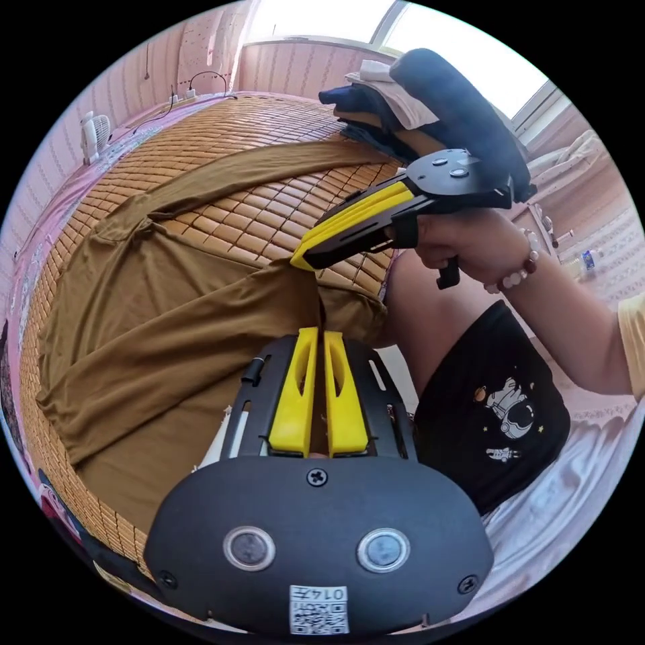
the spot at (211, 302) depth (from camera)	17 centimeters
the spot at (309, 315) vs the spot at (451, 205) nearer camera	the spot at (451, 205)
distance the spot at (236, 198) to the spot at (253, 426)	30 centimeters
